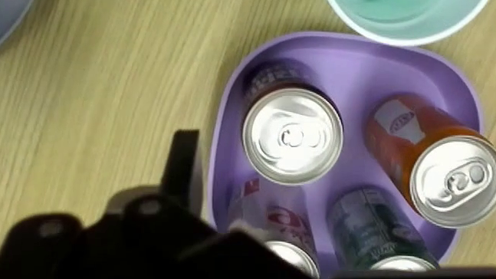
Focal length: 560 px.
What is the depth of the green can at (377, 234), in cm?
38.5
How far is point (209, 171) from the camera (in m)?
0.408
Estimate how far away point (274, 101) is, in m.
0.305
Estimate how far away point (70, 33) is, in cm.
40.0
